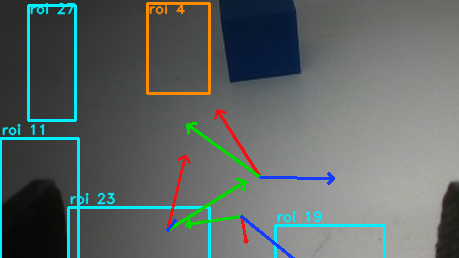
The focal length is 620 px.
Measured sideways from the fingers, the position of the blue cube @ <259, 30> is 1.8 centimeters to the right.
